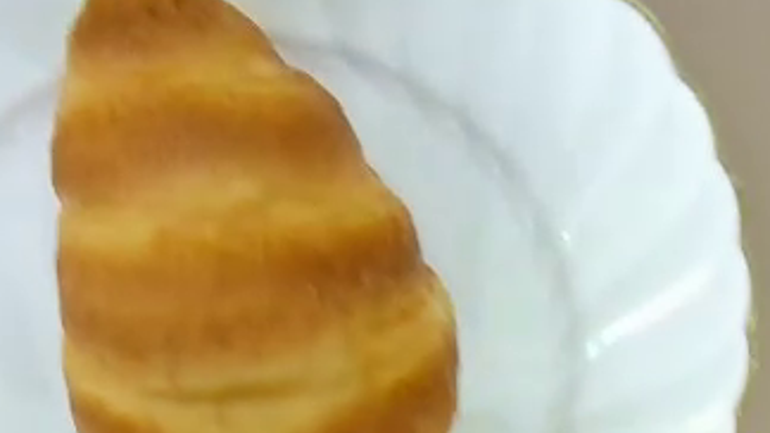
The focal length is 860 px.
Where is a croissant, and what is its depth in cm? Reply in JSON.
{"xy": [257, 317], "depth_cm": 12.9}
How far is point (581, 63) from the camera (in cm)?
14.9
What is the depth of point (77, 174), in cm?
13.3
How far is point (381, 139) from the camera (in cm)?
15.6
